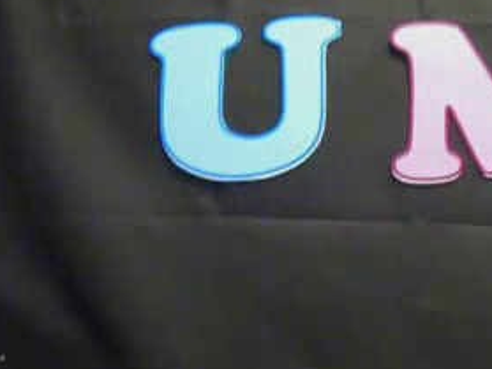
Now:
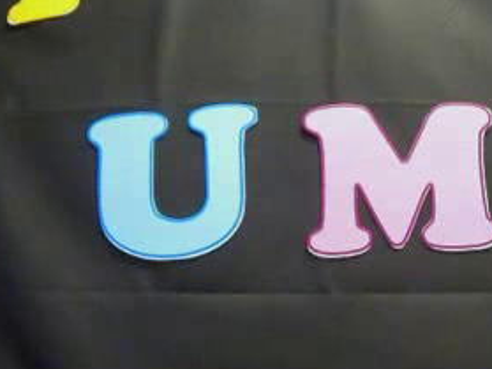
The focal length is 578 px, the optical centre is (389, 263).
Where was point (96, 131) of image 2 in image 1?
[159, 42]
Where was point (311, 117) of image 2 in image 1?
[400, 33]
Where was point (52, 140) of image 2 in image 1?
[109, 52]
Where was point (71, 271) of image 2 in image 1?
[126, 192]
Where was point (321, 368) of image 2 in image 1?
[401, 305]
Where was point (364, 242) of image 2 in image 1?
[453, 169]
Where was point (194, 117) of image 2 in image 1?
[271, 29]
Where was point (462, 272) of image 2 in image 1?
out of view
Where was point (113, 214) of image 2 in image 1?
[176, 130]
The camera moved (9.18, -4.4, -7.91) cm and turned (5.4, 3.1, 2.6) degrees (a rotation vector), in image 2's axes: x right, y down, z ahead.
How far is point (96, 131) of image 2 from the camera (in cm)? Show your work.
Match in image 1: (159, 42)
Lens distortion: too large to triangulate
Estimated depth: about 96.2 cm
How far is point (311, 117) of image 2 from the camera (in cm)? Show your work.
Match in image 1: (400, 33)
Lens distortion: too large to triangulate
Estimated depth: about 102.1 cm
